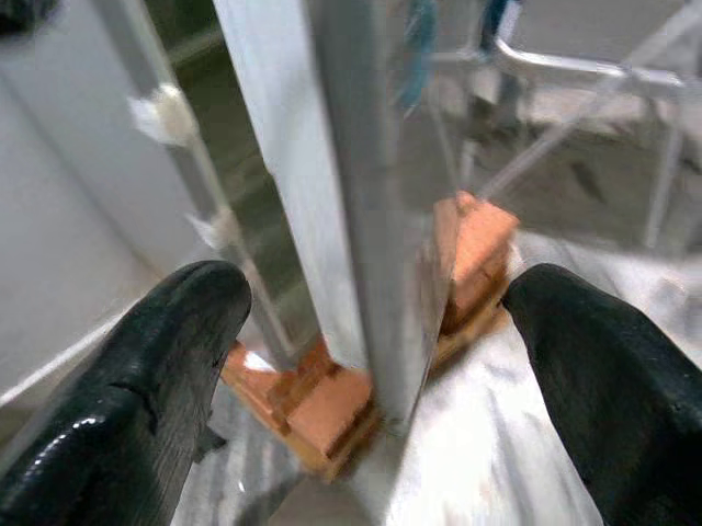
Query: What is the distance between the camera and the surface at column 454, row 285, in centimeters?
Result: 80.3 cm
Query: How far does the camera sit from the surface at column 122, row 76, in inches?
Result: 13.0 in
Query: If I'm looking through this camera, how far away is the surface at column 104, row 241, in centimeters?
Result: 86.4 cm
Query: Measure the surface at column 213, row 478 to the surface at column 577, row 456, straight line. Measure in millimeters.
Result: 840 mm
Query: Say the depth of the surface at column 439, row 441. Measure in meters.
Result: 0.784 m
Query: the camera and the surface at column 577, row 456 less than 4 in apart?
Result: yep
